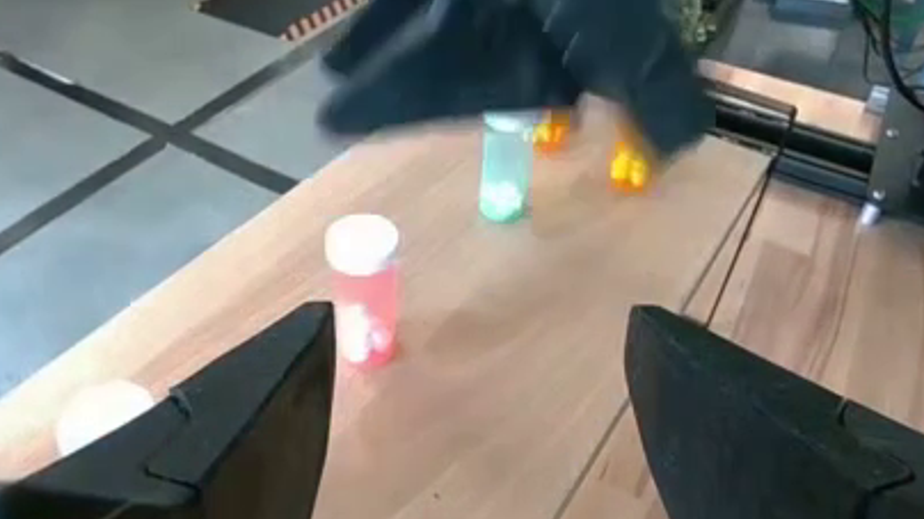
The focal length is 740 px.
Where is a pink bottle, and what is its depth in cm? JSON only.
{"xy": [364, 238], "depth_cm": 26.8}
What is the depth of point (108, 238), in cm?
179.3
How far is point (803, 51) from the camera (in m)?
2.344
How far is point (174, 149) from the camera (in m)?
2.098
